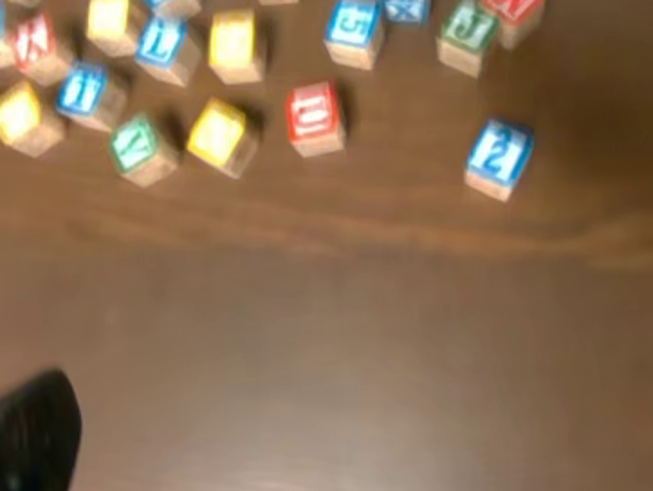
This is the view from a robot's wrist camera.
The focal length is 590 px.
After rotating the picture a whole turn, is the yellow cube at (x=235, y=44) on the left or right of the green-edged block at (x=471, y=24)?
left
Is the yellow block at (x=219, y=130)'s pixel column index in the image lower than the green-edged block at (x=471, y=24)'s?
yes
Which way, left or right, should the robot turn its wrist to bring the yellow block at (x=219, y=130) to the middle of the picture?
left
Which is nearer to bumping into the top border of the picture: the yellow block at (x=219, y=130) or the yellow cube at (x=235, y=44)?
the yellow cube
